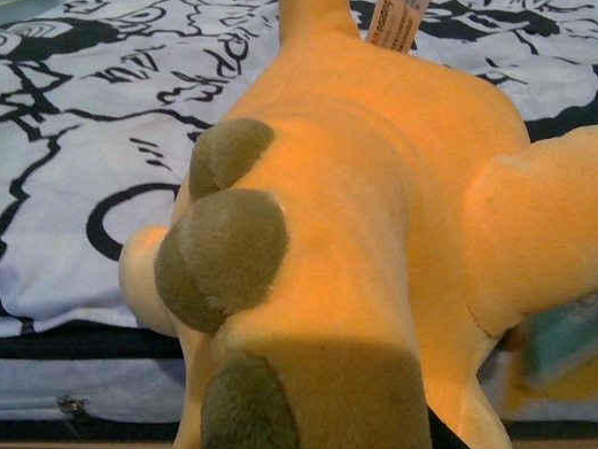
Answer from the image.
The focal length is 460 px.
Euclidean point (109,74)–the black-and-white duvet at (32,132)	14.2 cm.
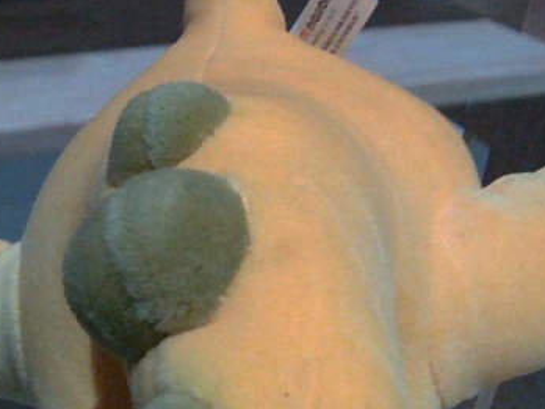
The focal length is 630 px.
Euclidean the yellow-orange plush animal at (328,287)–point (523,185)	9.5 cm.
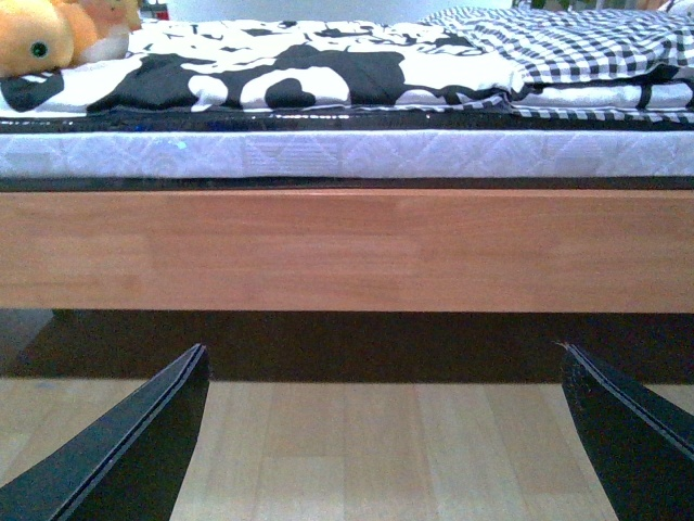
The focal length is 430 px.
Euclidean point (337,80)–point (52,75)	37.0 cm.
